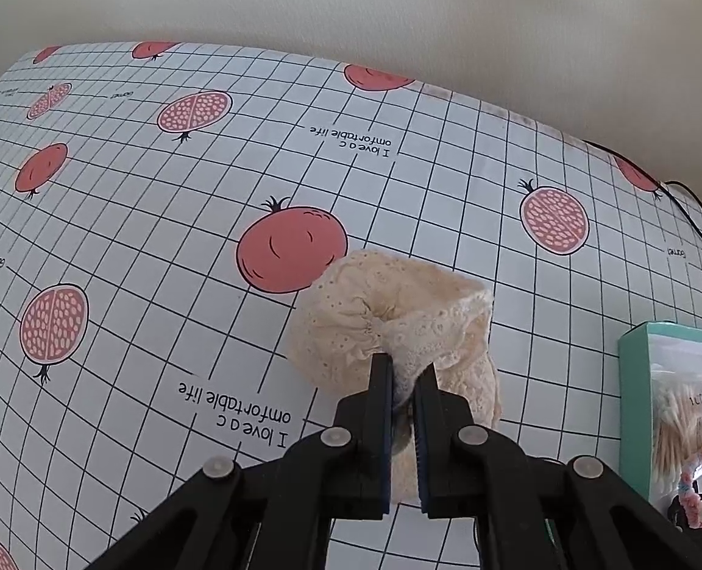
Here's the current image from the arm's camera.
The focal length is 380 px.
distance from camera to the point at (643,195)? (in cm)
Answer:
28.1 cm
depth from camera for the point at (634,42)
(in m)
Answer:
0.236 m
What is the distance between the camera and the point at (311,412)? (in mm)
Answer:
190 mm
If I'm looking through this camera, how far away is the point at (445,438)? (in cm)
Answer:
8.0 cm
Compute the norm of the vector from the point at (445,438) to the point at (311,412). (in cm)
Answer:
12.2 cm
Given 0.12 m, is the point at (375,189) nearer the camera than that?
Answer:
nope
